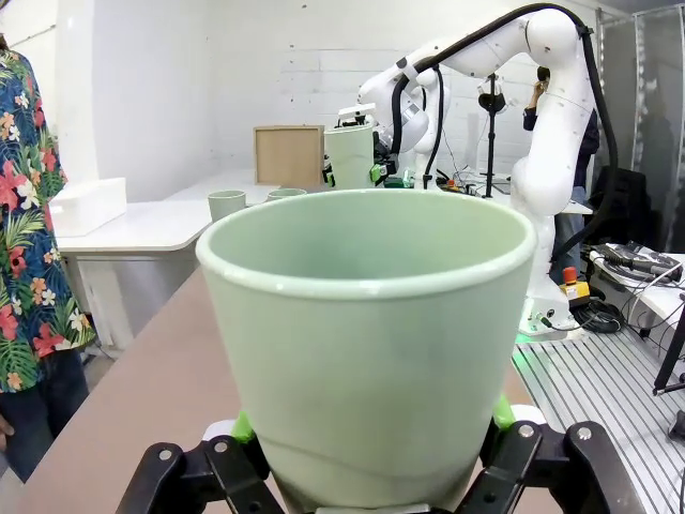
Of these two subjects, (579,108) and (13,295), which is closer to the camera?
(13,295)

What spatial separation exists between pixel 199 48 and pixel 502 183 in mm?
2674

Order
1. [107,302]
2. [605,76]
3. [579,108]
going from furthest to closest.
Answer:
[605,76]
[107,302]
[579,108]

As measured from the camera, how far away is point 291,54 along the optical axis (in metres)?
3.23

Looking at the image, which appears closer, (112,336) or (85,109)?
(85,109)

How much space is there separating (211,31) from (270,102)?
0.93 m

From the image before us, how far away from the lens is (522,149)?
3218 millimetres

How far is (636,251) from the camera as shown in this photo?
1.02 meters

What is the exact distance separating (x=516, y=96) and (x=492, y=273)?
3.67 m

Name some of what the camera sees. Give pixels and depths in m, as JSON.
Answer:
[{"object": "held cup", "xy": [365, 343], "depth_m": 0.061}]

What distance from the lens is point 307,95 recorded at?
3.40 meters

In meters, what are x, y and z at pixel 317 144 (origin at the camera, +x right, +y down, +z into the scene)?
(-0.164, -0.712, 2.221)

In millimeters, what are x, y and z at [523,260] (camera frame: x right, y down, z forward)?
(33, -1, 67)

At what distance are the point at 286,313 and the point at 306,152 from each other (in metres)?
2.30

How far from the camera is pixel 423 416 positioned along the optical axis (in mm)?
70

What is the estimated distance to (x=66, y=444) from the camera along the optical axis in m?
0.35

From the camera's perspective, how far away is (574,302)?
3.009 ft

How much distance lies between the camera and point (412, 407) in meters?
0.07
